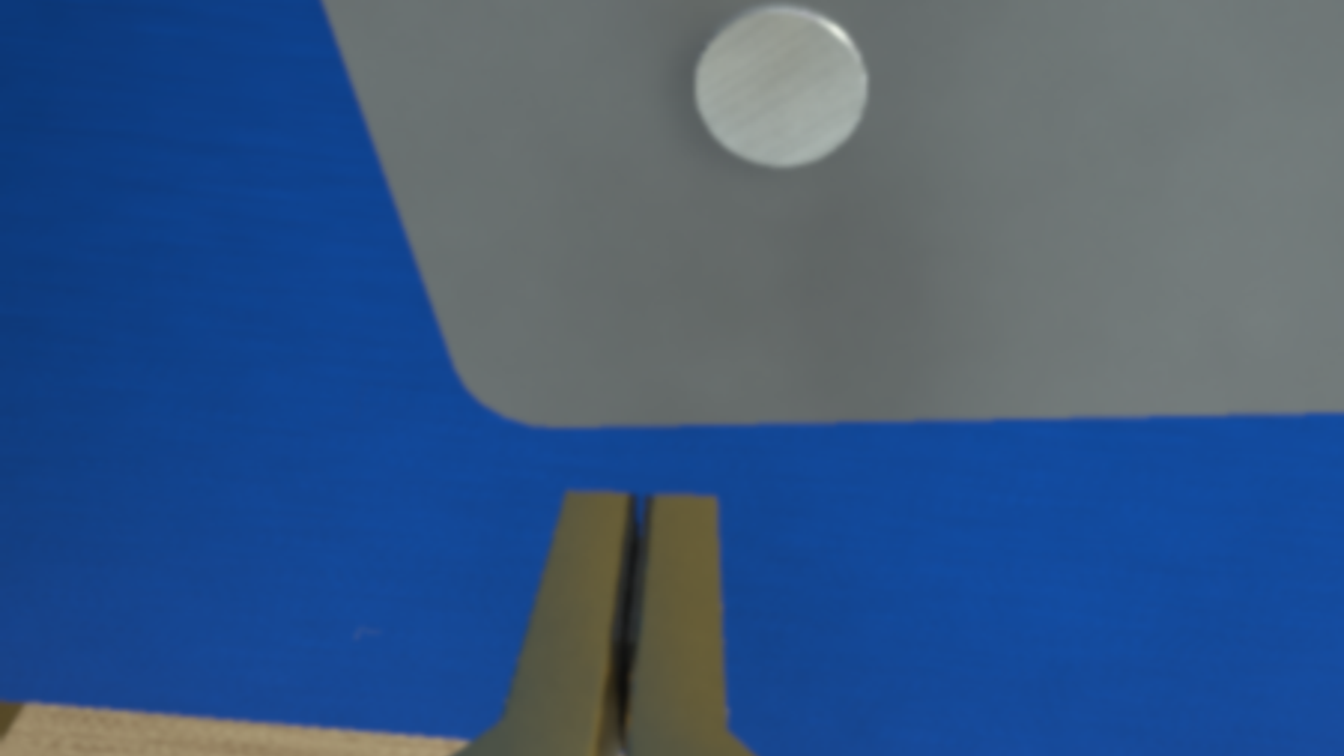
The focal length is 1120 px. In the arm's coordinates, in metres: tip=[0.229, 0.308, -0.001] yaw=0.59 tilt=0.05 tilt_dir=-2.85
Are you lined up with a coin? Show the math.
Coin: pixel (781, 85)
Spot straight below the gripper: (695, 261)
Gap right in the image ≈ 0.011 m
Gap up in the image ≈ 0.030 m
Image right, in the arm's axes = (cos(yaw), sin(yaw)) = (cos(0.59), sin(0.59)) = (0.831, 0.556)
Image up, in the arm's axes = (-sin(yaw), cos(yaw)) = (-0.556, 0.831)
Move = gap right × image right + gap up × image up = 0.011 × (0.831, 0.556) + 0.030 × (-0.556, 0.831) = (-0.008, 0.031) m
New position = tip + move = (0.229, 0.308) + (-0.008, 0.031) = (0.221, 0.339) m
Length of the move = √((-0.008)² + 0.031²) = 0.032 m
Lined up (within 0.02 m)? 0.032 ≥ 0.02, so no
